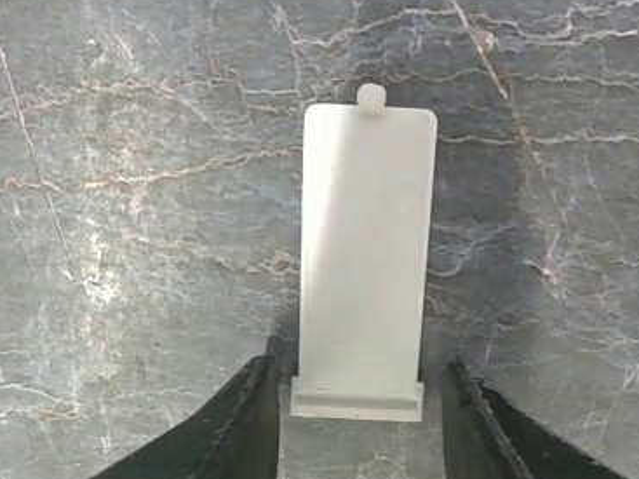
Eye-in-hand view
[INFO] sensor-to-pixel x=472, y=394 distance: 0.116m.
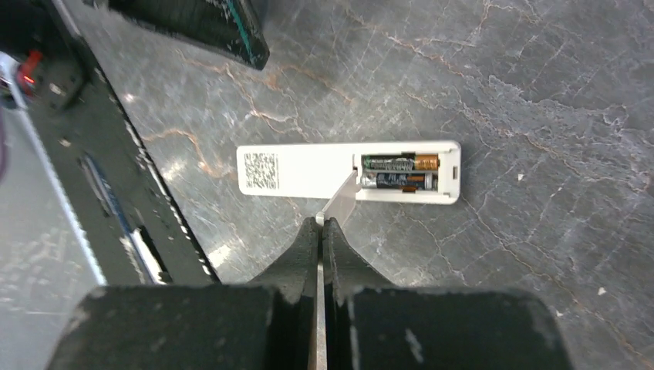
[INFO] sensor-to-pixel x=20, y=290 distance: 0.382m.
